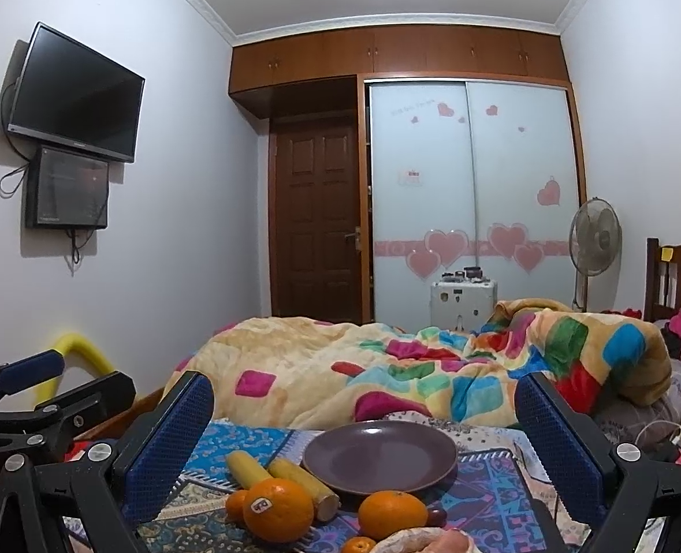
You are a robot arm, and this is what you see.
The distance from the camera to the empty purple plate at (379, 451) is 0.44m.
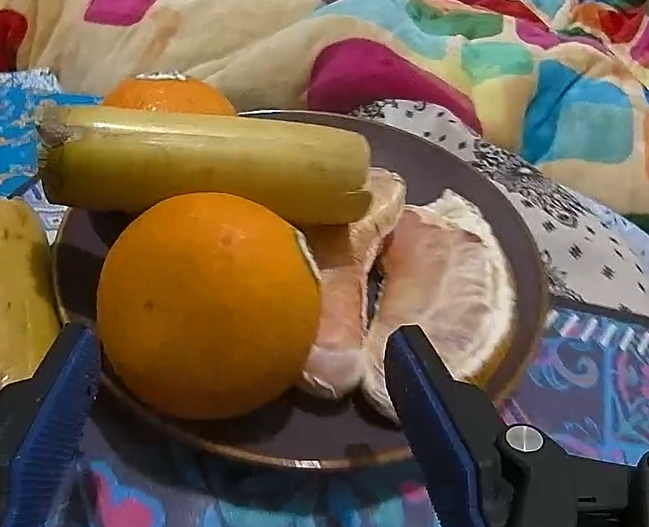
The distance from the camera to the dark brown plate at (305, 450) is 0.14m.
